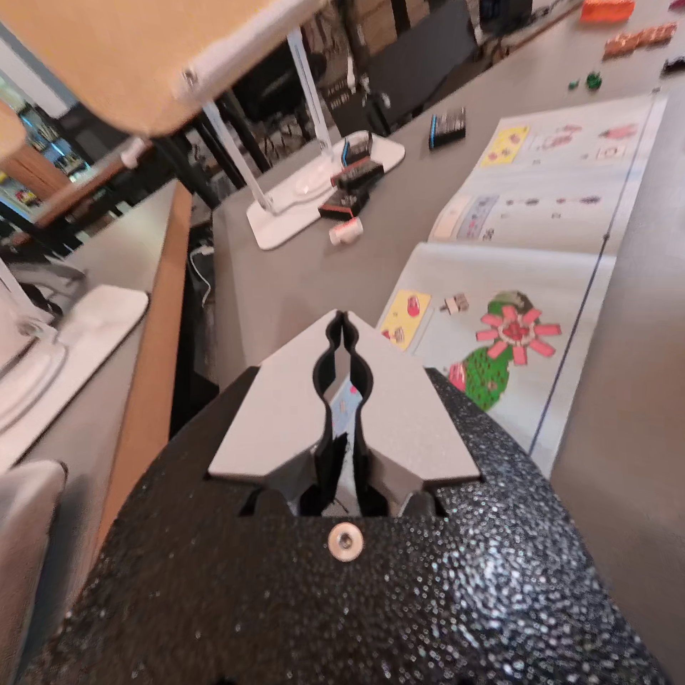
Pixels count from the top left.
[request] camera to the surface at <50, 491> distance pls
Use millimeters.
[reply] 138 mm
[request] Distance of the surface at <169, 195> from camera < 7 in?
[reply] no
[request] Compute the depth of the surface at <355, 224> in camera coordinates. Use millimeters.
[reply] 305 mm
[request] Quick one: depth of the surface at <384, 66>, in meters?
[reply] 0.459 m
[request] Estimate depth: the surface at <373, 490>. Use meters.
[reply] 0.164 m
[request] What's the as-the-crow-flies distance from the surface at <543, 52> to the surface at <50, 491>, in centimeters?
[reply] 62.6 cm
